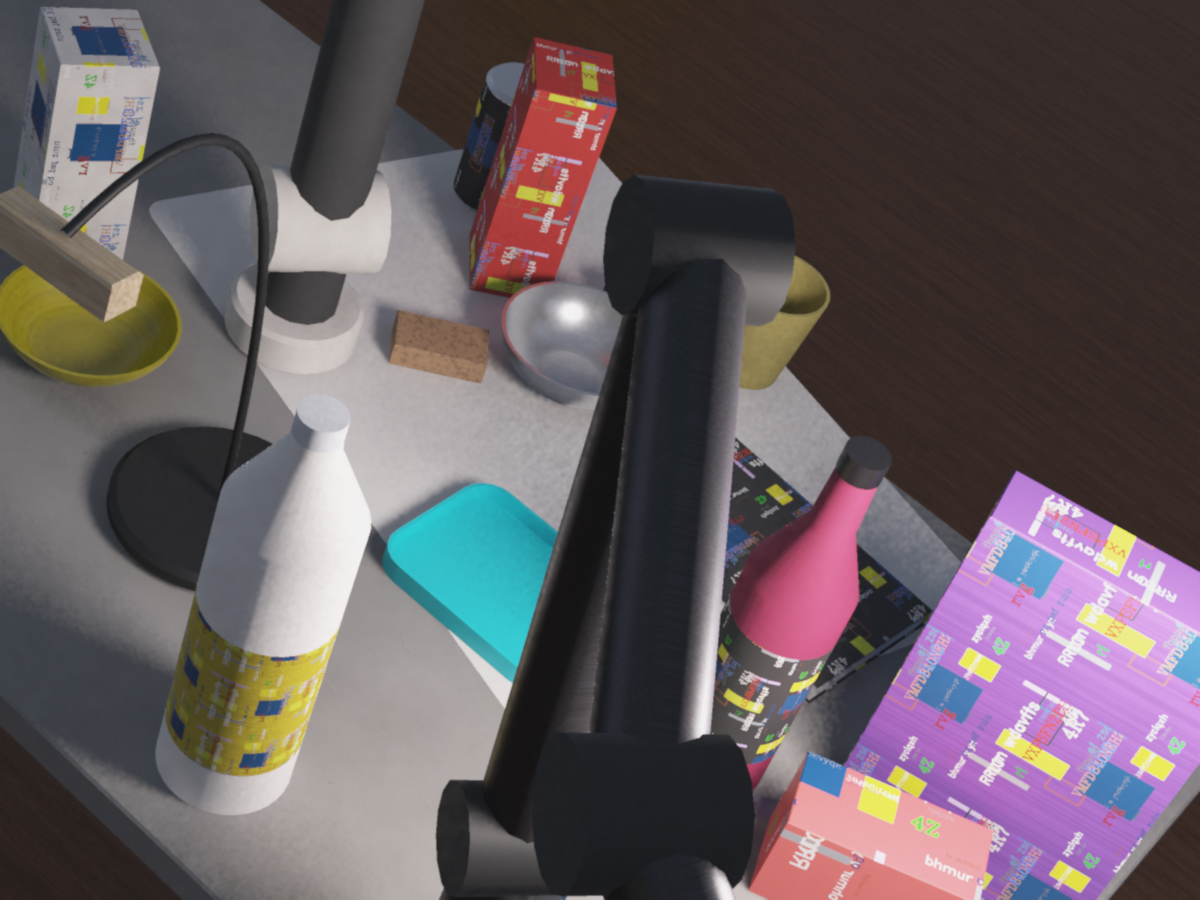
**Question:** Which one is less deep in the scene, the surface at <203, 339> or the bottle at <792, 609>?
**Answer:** the bottle at <792, 609>

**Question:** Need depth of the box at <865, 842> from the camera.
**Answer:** 1.44 metres

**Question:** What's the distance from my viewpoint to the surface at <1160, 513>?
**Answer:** 3.23 metres

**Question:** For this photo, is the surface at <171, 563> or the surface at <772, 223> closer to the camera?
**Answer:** the surface at <772, 223>

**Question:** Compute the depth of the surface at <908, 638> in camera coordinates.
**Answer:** 1.70 metres

